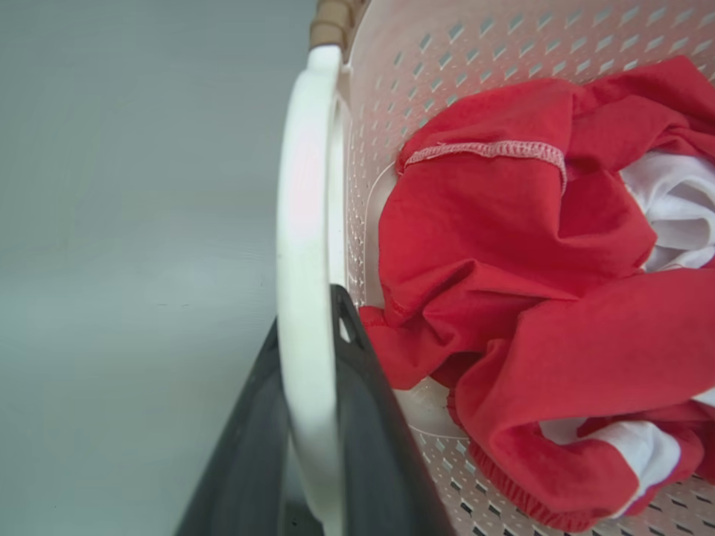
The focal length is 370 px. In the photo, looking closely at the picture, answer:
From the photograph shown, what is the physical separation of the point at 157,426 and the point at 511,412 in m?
0.280

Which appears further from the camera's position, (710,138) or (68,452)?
(68,452)

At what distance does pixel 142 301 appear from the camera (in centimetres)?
29.9

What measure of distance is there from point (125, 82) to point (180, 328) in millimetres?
260

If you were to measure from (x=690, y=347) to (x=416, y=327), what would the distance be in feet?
0.351

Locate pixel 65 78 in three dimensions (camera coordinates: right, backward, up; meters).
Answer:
(-0.296, -0.335, 0.195)

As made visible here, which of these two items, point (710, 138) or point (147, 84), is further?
point (147, 84)

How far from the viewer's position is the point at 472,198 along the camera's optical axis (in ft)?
0.573

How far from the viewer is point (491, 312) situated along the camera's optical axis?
178 mm

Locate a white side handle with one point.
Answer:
[302, 222]

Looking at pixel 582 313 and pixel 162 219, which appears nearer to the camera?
pixel 582 313

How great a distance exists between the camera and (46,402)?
280 mm

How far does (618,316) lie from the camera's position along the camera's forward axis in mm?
154

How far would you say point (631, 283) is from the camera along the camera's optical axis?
0.160 meters

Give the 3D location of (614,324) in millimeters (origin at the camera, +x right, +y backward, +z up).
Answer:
(101, -153, -23)

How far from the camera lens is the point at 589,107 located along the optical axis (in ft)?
0.640

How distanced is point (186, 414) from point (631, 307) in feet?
0.990

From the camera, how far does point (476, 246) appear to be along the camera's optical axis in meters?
0.181
